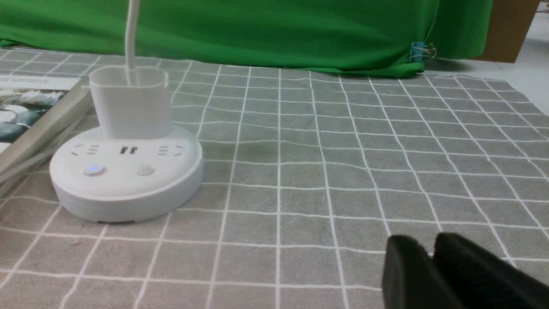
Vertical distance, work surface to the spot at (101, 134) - 1.3 inches
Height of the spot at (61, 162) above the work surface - 1.2 inches
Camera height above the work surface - 9.8 inches
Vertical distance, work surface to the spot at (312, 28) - 2.5 inches
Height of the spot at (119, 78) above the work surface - 3.4 inches
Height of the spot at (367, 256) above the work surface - 0.0 inches
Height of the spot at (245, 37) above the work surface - 1.6 inches
